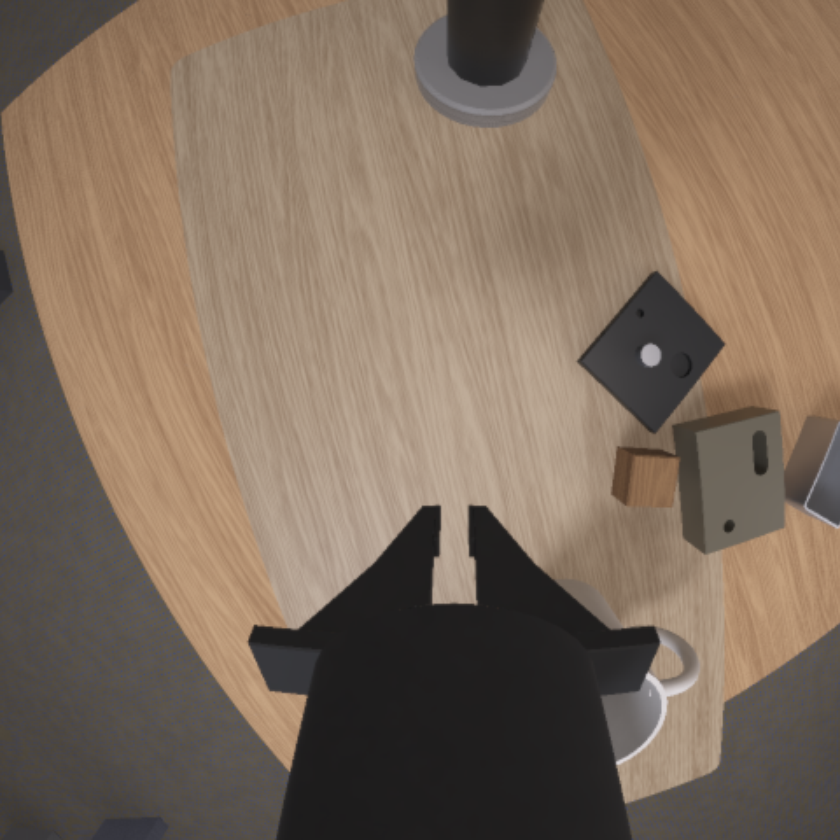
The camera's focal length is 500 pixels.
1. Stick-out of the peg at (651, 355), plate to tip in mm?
10
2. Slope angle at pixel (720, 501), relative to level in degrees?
0
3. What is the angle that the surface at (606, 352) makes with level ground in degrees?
1
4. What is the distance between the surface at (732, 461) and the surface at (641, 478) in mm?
61
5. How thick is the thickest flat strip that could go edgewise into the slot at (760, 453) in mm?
11
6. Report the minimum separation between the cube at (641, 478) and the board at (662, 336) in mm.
10
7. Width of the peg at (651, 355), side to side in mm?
13
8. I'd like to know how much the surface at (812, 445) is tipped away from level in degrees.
90
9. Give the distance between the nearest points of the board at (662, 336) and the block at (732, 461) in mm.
9
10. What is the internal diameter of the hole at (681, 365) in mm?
16
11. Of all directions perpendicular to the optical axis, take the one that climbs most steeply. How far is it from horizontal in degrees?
7
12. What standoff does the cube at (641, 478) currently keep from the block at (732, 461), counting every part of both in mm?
11
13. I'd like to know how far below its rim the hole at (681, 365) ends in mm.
5
